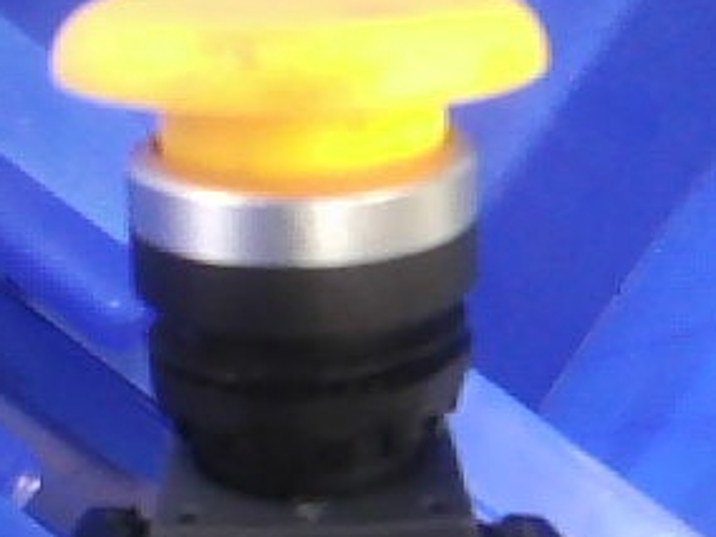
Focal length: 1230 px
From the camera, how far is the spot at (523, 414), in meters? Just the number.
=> 0.173
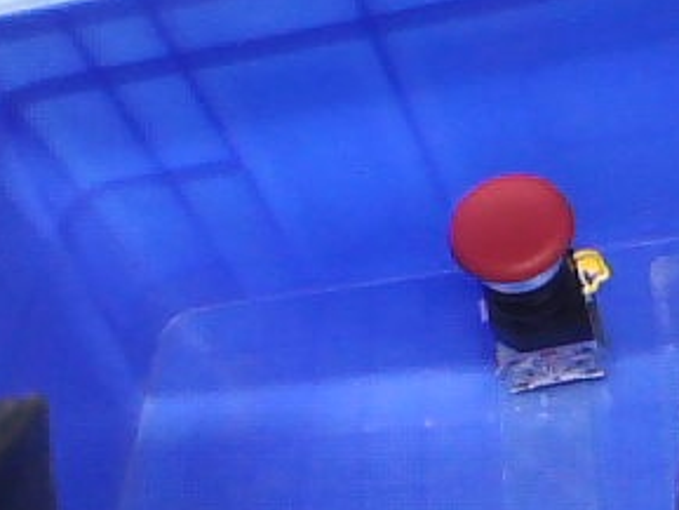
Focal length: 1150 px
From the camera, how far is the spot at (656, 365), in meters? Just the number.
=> 0.393
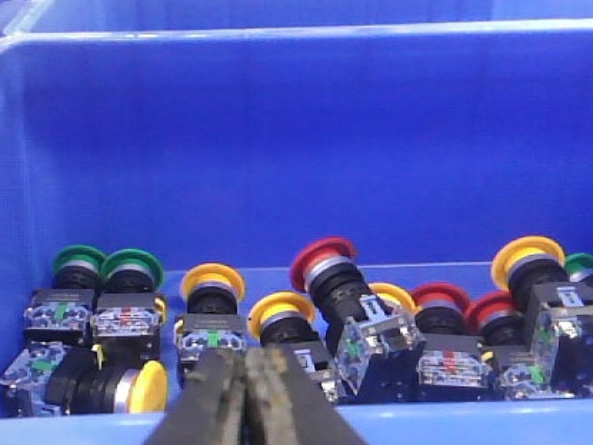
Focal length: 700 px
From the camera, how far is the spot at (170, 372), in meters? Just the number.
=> 0.375
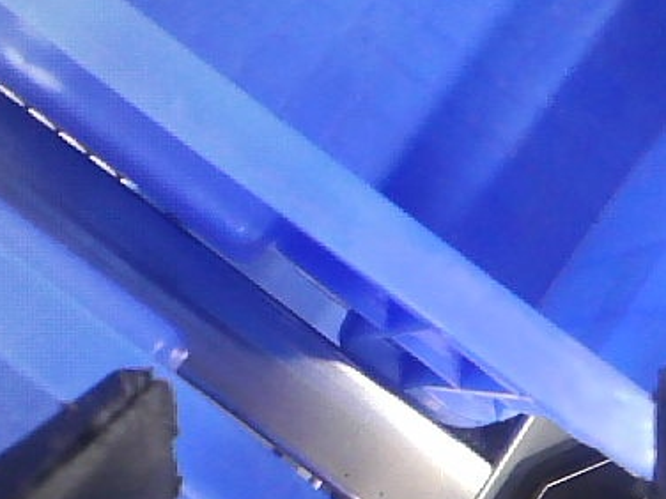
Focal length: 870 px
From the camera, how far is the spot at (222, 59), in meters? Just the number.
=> 0.338
